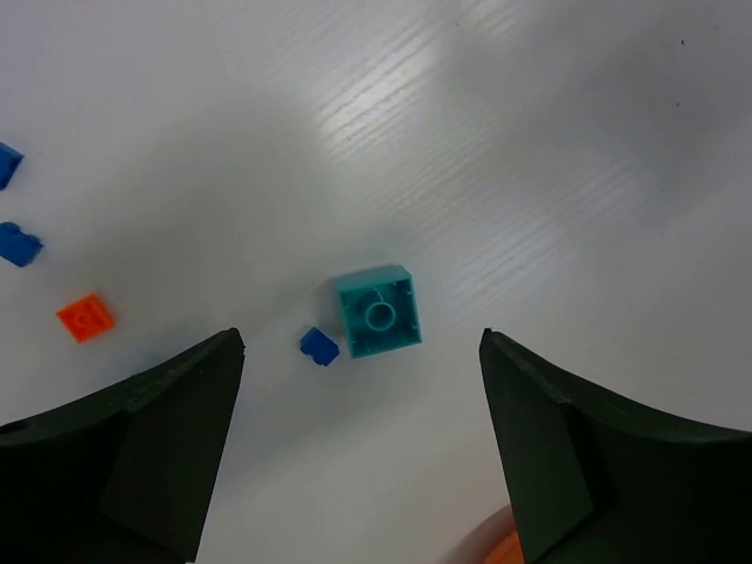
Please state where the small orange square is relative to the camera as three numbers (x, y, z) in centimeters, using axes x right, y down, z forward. (-12.4, 1.5, 19.2)
